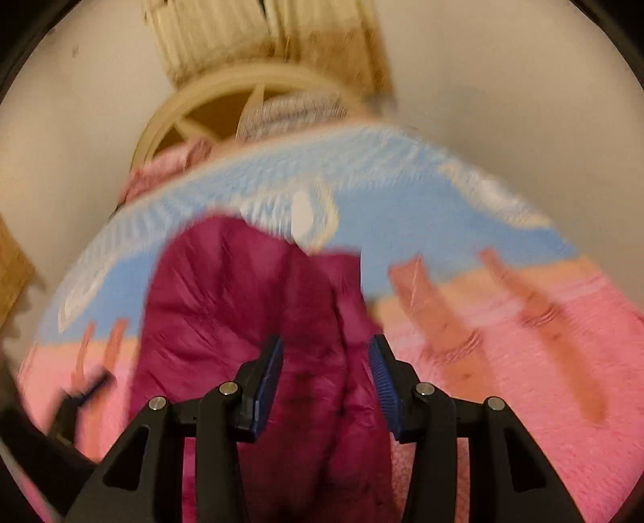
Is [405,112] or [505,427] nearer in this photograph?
[505,427]

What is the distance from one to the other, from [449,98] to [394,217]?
1671 mm

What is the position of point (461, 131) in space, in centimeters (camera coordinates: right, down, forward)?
(96.4, -101.5, 132.5)

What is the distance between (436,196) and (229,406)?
451 mm

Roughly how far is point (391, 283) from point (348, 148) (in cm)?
57.3

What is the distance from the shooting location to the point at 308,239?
1.243ft

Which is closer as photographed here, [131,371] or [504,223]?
[131,371]

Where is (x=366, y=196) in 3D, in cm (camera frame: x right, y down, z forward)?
(7.8, -14.7, 43.8)

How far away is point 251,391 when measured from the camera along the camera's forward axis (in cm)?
6.9

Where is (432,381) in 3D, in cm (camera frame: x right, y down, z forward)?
(9.4, 9.2, 18.6)

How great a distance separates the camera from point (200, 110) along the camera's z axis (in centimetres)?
120.5

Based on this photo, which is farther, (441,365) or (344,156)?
(344,156)

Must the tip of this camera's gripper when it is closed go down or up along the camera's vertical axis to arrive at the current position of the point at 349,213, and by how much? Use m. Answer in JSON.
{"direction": "up", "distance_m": 0.141}

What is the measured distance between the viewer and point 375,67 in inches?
45.56

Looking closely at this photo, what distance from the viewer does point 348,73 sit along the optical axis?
1.196 meters

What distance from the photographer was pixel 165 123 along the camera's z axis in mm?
1198

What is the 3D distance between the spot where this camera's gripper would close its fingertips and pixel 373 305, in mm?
146

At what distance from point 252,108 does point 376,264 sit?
153.0cm

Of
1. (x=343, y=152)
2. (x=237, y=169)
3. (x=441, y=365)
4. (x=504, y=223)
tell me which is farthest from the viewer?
(x=237, y=169)

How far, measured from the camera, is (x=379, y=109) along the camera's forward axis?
1.410 meters

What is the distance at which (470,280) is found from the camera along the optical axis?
0.816ft

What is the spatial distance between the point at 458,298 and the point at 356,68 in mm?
1644

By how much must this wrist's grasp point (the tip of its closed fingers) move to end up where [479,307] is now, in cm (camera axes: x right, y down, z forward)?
(16.2, -0.3, 9.2)

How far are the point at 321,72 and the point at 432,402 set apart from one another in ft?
5.674

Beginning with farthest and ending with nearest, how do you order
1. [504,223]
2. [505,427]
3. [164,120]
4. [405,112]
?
[405,112]
[164,120]
[504,223]
[505,427]

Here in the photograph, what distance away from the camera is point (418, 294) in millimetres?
260

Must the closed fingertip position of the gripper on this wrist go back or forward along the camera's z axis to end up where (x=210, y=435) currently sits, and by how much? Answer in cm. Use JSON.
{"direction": "back", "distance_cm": 8.1}
